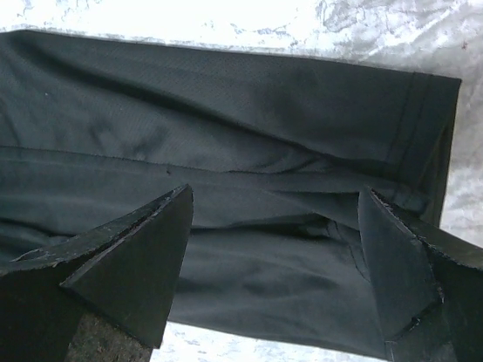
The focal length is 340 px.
the stitched hem located at 428,137 left/right of gripper:
right
the stitched hem located at 428,137 forward separation from fingertips along the gripper's pointing direction (centimetres):
2.3
